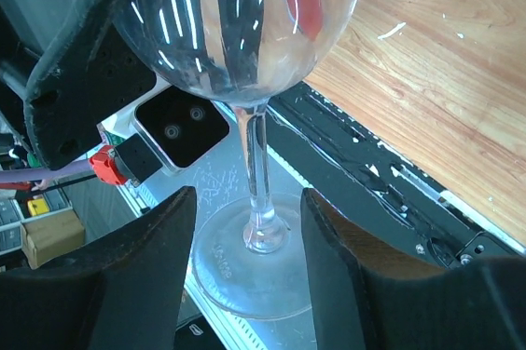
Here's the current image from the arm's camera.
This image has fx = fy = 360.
1. you're the gripper. is the stem less than 4 centimeters from your fingertips? Return a boolean.
True
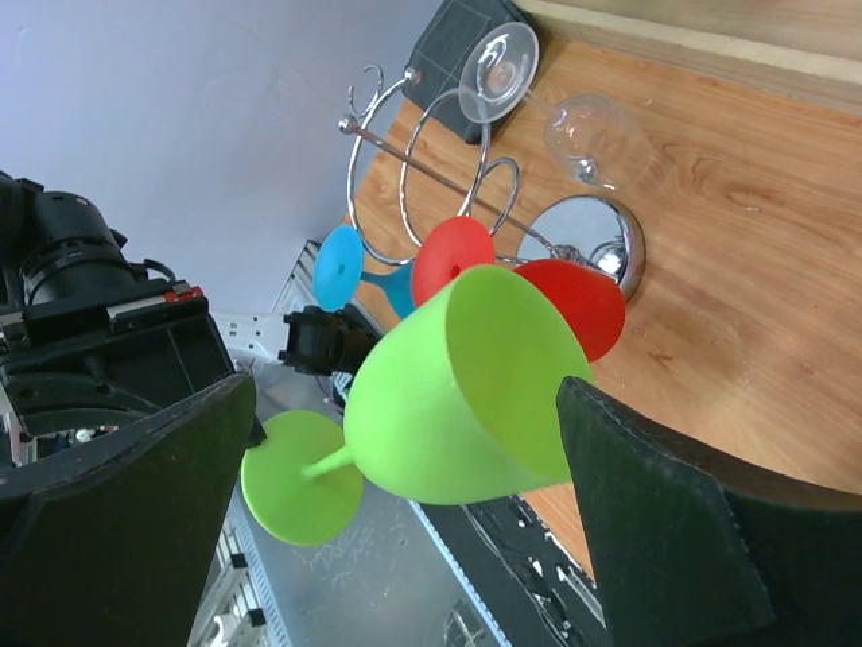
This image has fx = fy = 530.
2. you're the gripper. is the stem at (337, 457) less than 6.5 centimeters from your fingertips? Return a boolean.
False
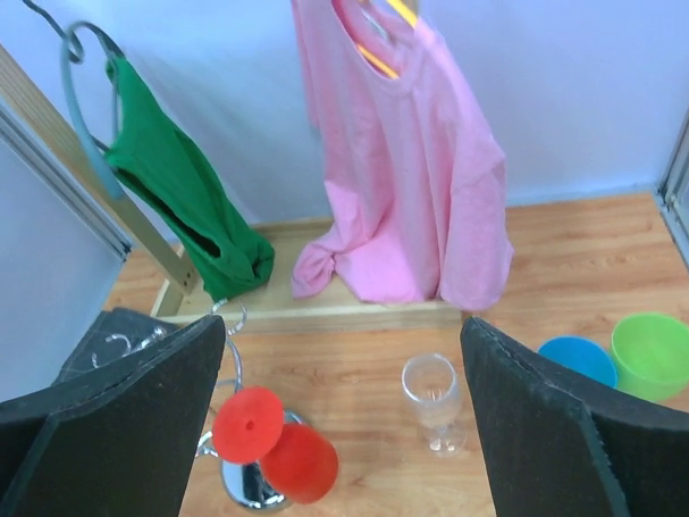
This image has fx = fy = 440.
3. you're the gripper. is the pink shirt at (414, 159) less than 60 centimeters from your fingertips? Return a boolean.
True
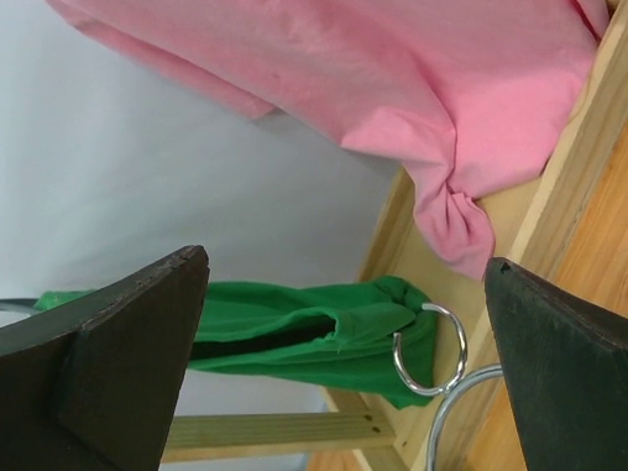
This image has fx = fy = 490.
4. you're the gripper. is the pink shirt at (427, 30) less than 80 centimeters from your fingertips? Return a boolean.
True
